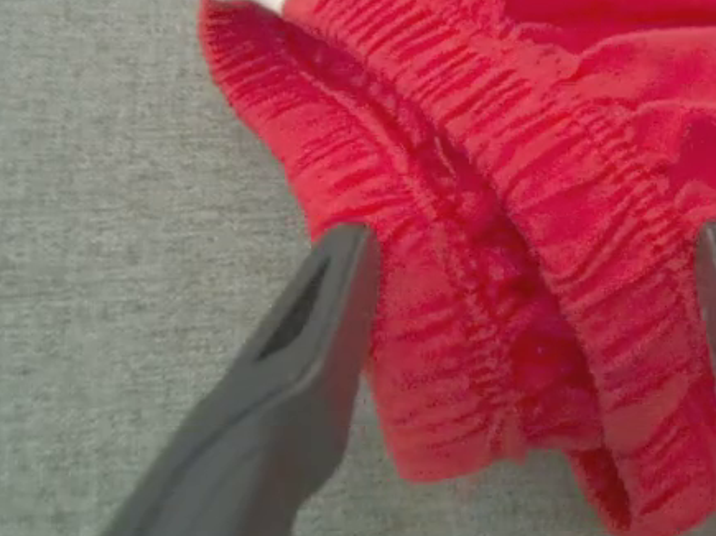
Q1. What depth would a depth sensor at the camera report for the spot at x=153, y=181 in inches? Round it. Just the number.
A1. 6

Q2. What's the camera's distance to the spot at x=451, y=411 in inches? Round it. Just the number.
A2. 5

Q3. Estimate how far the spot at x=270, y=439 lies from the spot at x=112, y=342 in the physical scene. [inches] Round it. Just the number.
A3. 3

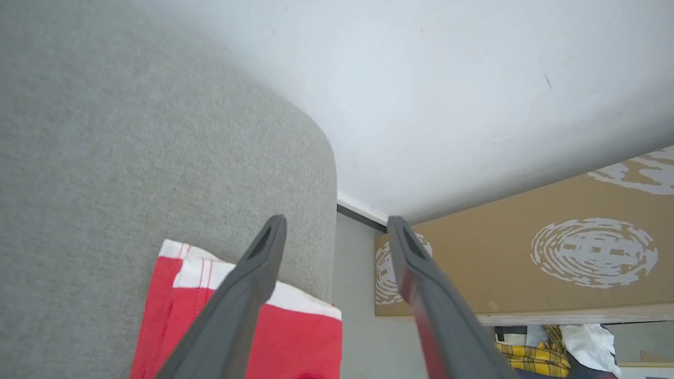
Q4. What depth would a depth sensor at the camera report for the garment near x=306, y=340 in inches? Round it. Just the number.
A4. 8

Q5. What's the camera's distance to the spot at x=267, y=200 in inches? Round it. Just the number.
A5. 10

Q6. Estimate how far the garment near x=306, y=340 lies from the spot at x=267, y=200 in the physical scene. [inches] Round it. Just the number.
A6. 5

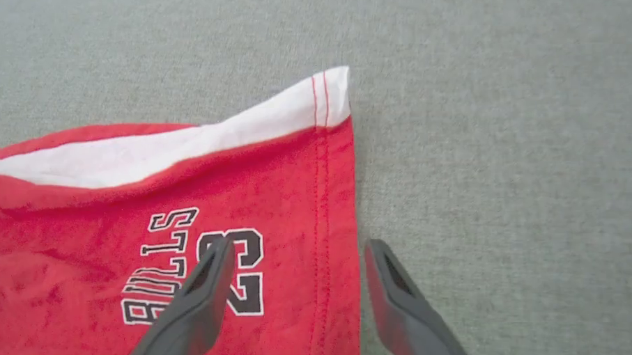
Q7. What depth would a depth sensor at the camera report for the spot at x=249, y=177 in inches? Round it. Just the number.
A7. 7

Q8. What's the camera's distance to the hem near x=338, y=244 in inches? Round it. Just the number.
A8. 6

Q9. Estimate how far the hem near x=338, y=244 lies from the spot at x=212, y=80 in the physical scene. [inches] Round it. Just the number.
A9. 5

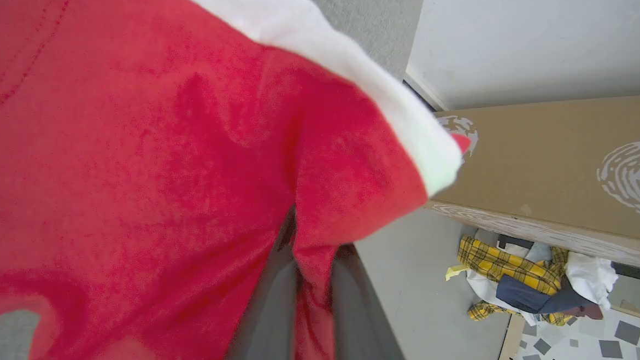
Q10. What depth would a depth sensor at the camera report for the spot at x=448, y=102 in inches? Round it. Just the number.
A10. 24

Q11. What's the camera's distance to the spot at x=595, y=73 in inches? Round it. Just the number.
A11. 16

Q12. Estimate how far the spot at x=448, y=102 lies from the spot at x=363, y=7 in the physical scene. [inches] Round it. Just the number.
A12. 18

